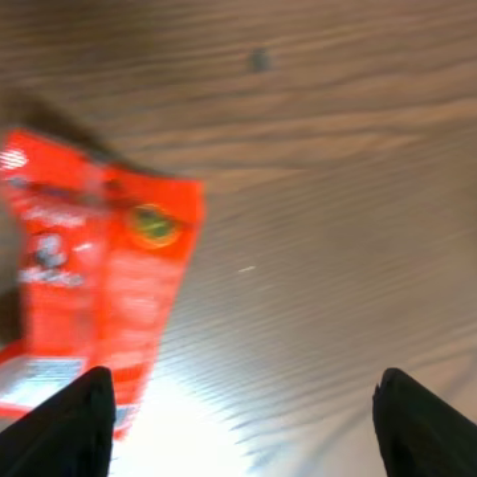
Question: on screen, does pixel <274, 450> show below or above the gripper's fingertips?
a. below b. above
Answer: a

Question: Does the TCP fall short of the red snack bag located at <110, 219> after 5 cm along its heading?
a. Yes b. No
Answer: a

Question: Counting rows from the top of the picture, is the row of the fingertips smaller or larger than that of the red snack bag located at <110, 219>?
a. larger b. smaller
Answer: a

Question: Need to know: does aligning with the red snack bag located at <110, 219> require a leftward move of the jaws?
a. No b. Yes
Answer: b

